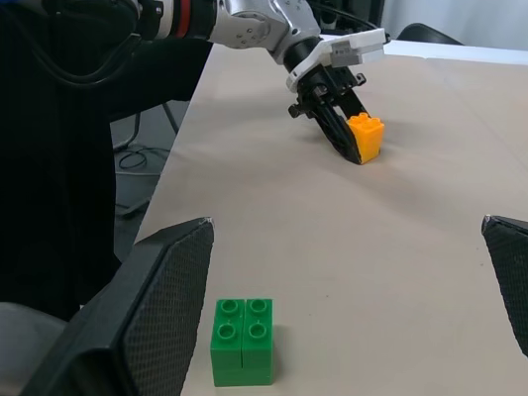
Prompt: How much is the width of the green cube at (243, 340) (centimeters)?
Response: About 2.9 cm.

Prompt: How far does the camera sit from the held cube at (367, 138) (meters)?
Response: About 0.388 m.

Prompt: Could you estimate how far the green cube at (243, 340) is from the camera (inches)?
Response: About 7.5 in.

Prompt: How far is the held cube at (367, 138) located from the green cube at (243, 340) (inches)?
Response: About 9.8 in.

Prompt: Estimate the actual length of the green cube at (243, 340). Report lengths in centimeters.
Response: About 4.5 cm.

